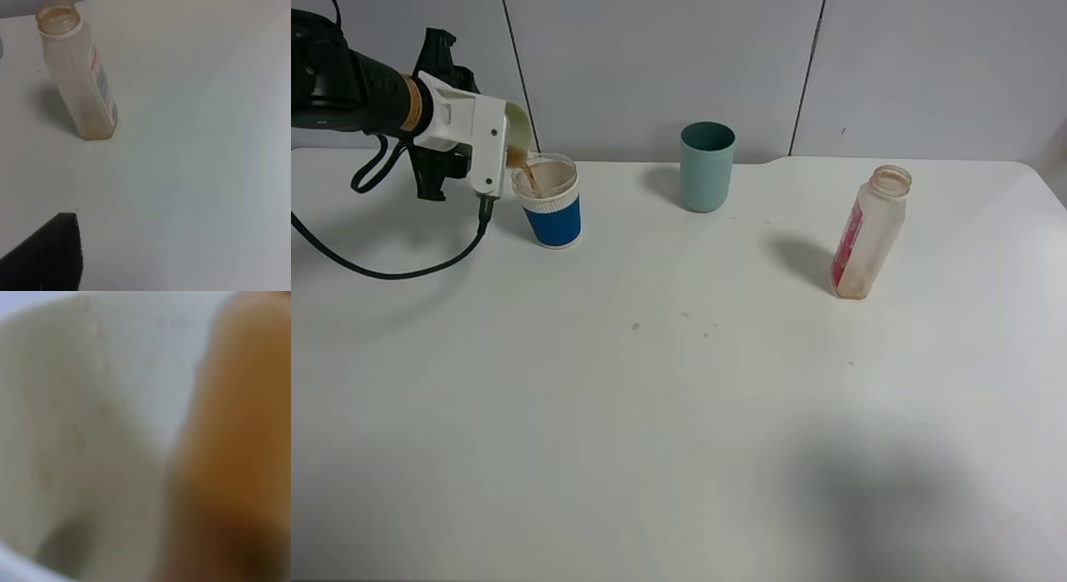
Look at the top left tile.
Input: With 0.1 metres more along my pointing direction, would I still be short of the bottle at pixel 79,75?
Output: yep
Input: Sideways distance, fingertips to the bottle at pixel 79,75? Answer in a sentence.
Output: That's 0.103 metres to the left.
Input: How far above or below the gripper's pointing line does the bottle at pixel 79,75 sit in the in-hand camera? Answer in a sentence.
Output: Moving 0.007 metres up aligns it.
